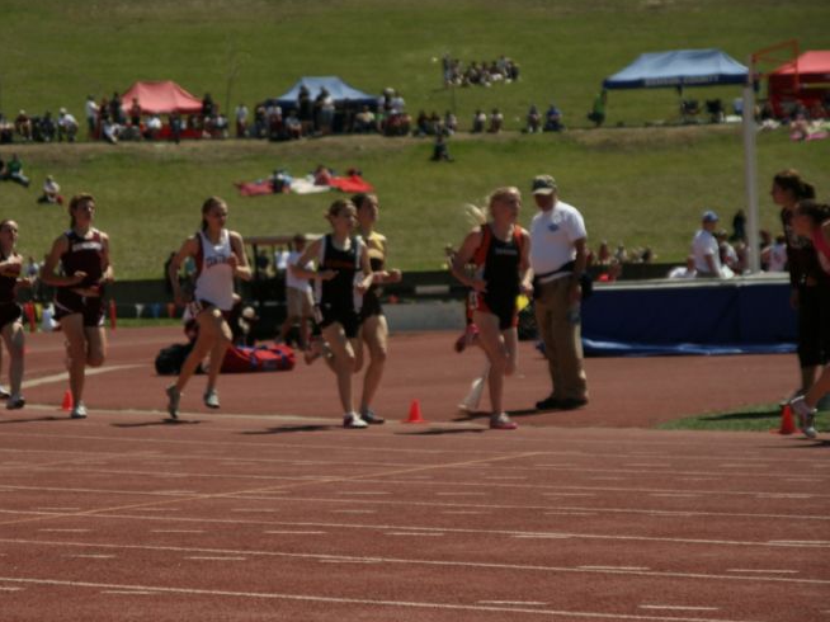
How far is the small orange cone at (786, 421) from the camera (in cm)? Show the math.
Endpoints: (785, 405), (787, 435)
Actual span: about 23.5 cm
Span in the image = sqrt((787 - 785)^2 + (435 - 405)^2) = 30 px
Focal length: about 1820 px
Depth = focal length * actual span / span in the image = 1820 * 23.5 / 30 = 1425.7 cm
